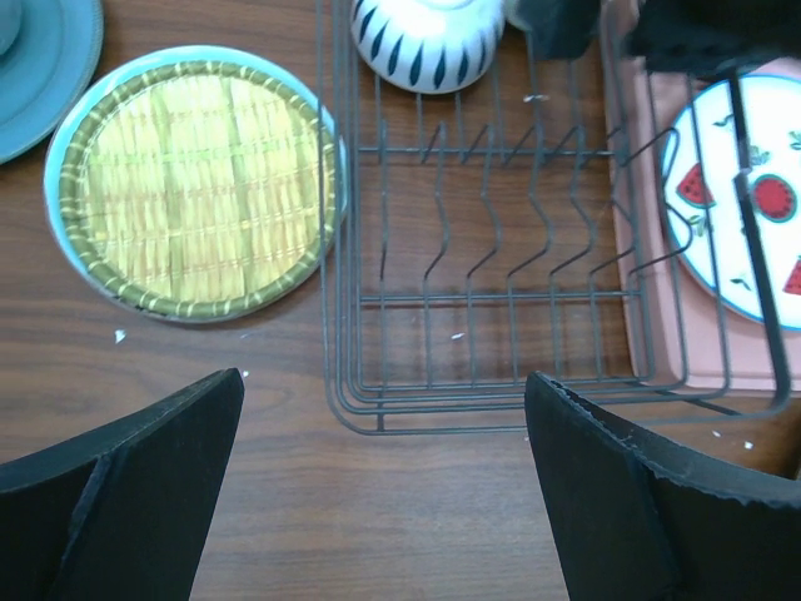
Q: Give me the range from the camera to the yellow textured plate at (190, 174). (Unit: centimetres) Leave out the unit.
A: 33.4
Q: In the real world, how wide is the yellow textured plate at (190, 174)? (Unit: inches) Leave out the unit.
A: 6.9
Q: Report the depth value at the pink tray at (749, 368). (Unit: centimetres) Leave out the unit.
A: 36.0
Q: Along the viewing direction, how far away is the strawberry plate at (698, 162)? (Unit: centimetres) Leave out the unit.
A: 37.3
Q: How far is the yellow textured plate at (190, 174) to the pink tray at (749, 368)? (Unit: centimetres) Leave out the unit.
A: 42.7
